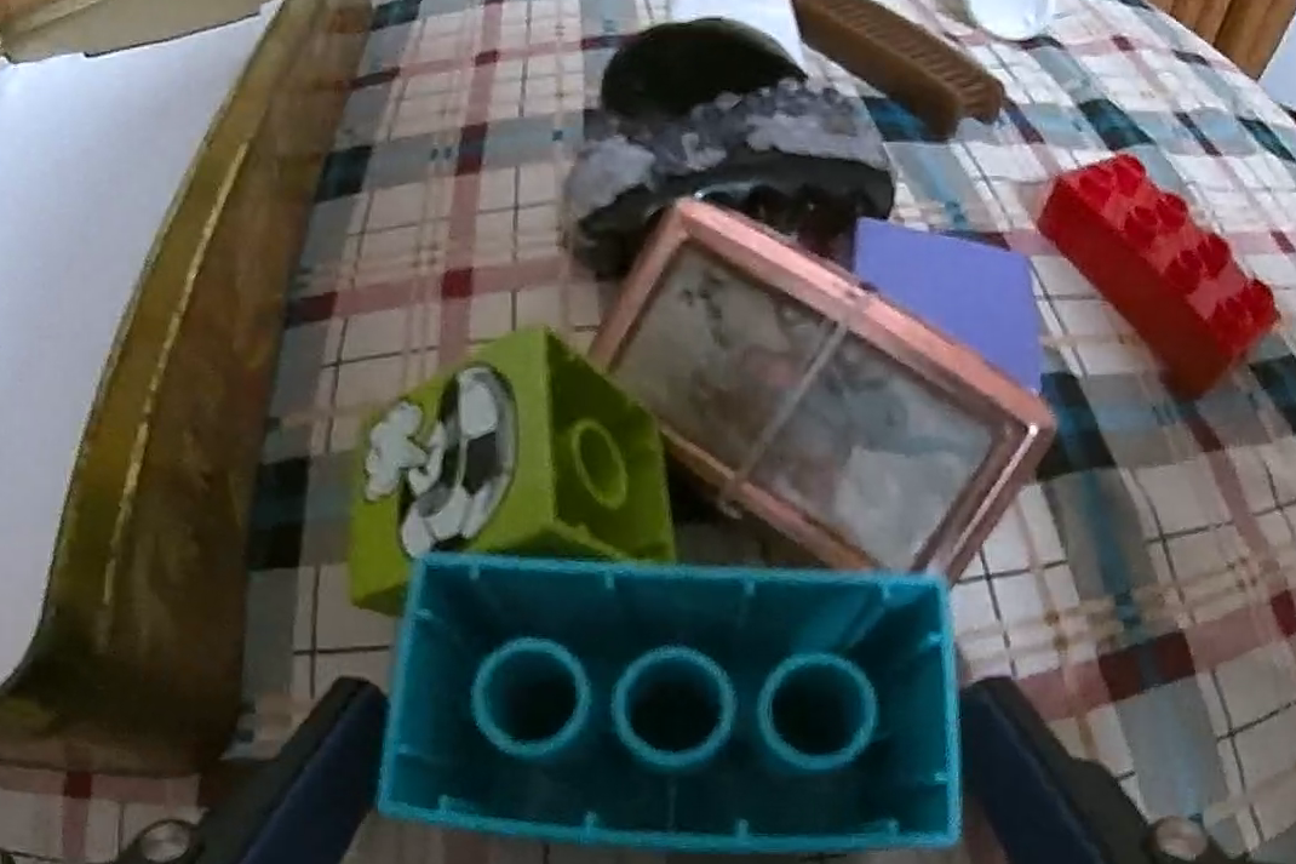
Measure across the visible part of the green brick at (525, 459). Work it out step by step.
True size ≈ 4.9 cm
Endpoints: (351, 494), (659, 433)
Size in pixels = √((659 − 351)² + (494 − 433)²) = 314 px
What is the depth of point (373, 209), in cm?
17.4
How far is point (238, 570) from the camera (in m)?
0.12
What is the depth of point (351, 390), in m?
0.15
